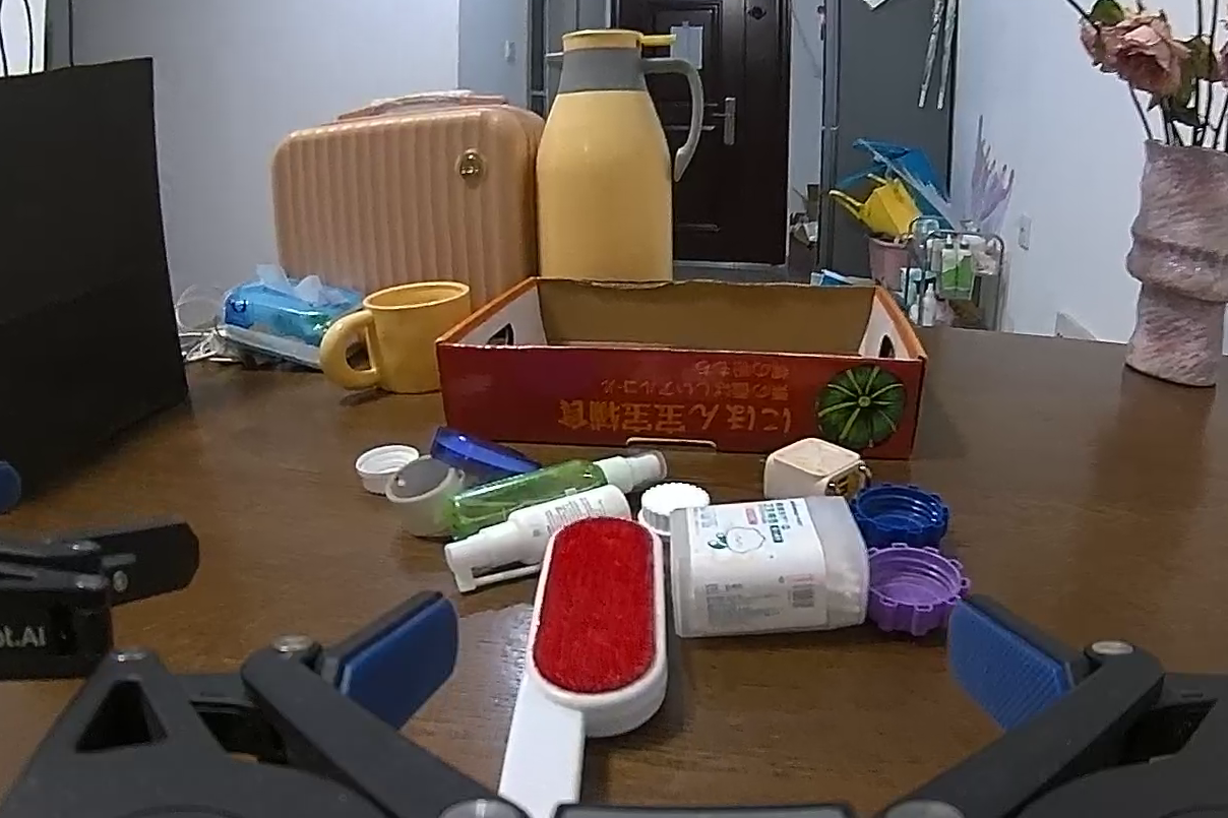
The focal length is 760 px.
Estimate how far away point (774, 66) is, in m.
4.448
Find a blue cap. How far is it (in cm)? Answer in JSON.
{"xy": [900, 512], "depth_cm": 40.2}
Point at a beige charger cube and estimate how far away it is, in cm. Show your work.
Pixel: (813, 468)
Edges: (764, 468), (868, 468)
Size in the image = 868 − 764 = 104 px
Real size ≈ 5.8 cm
Depth = focal length × real size ÷ size in the image = 760 × 5.8 ÷ 104 = 42.4 cm
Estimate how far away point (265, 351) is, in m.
0.652
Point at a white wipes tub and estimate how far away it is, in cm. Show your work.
Pixel: (768, 568)
Edges: (670, 573), (868, 559)
Size in the image = √((868 − 670)² + (573 − 559)²) = 198 px
Real size ≈ 8.2 cm
Depth = focal length × real size ÷ size in the image = 760 × 8.2 ÷ 198 = 31.5 cm
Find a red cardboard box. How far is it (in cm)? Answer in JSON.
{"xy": [684, 400], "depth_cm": 48.8}
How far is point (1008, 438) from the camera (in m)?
0.530
